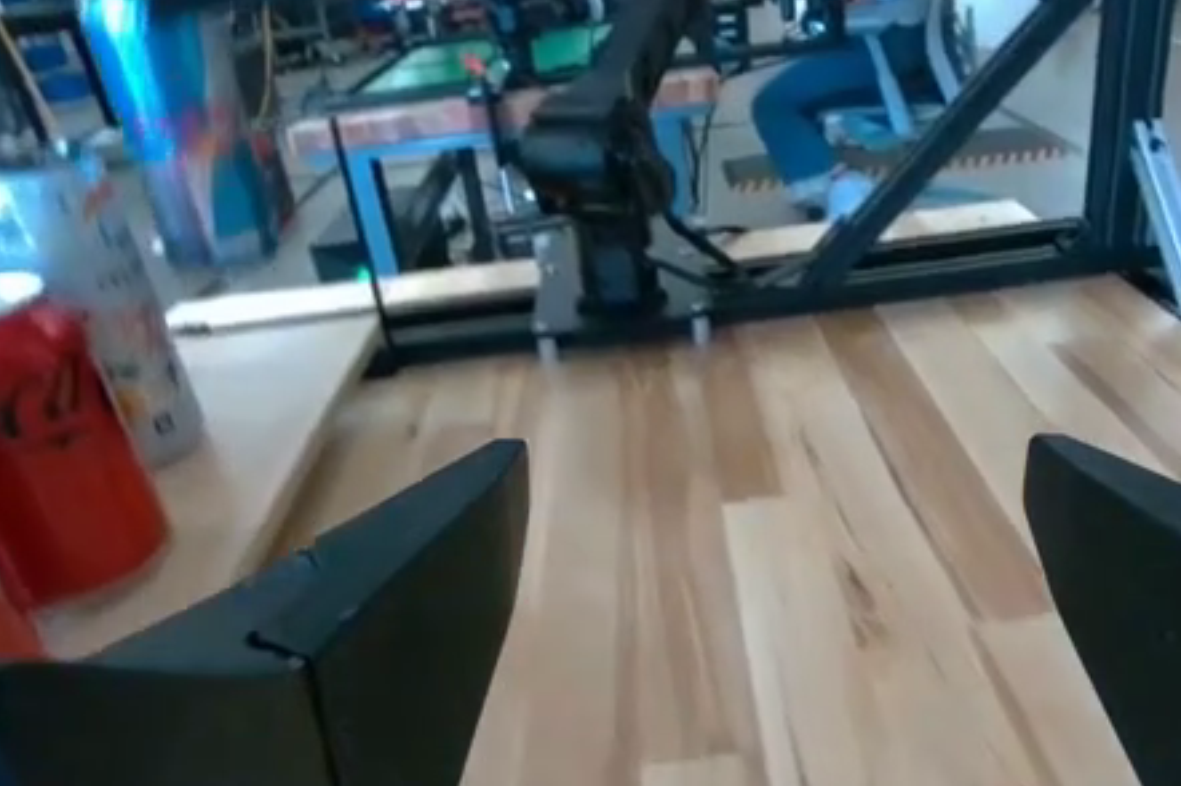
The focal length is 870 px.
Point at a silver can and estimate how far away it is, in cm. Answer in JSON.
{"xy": [44, 212], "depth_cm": 37.9}
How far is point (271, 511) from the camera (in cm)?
40.0
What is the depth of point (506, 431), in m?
0.522
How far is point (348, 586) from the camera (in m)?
0.067
